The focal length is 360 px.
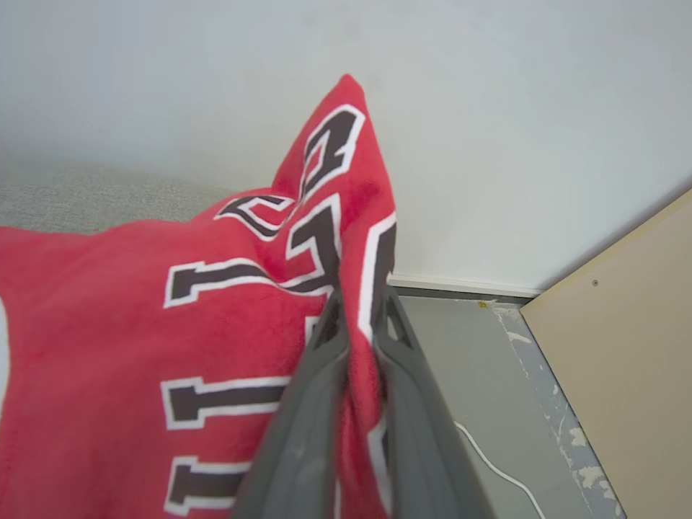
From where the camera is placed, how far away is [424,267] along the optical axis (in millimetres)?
718

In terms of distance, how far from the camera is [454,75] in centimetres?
42.3

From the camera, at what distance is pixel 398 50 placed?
0.390 meters

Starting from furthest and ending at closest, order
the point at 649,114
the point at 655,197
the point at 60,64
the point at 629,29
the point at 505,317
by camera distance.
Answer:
the point at 505,317 → the point at 655,197 → the point at 649,114 → the point at 629,29 → the point at 60,64

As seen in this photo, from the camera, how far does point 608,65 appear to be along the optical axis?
1.469 ft

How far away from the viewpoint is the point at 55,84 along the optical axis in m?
0.353

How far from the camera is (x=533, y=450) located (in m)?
0.682

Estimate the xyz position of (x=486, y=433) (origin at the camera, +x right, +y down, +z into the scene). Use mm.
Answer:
(282, 349, 663)

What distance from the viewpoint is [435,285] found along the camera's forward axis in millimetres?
785

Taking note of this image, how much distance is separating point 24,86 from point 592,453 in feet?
3.743

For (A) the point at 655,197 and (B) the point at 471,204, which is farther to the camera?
(A) the point at 655,197

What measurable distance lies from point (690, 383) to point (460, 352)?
1.498 feet

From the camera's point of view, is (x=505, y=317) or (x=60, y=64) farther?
(x=505, y=317)

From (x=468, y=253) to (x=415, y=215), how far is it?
0.616 feet

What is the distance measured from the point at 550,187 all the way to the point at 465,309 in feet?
1.263

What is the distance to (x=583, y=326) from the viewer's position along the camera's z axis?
816 mm

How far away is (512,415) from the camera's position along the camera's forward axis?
2.363 ft

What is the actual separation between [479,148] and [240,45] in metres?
0.333

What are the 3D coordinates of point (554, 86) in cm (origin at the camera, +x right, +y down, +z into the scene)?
(27.5, -23.0, 45.7)

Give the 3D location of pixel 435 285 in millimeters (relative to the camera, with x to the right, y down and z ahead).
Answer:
(202, 59, 785)

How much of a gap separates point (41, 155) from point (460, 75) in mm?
472

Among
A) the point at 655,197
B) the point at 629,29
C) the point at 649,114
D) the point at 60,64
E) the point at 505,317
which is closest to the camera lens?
the point at 60,64

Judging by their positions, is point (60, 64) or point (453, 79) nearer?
point (60, 64)
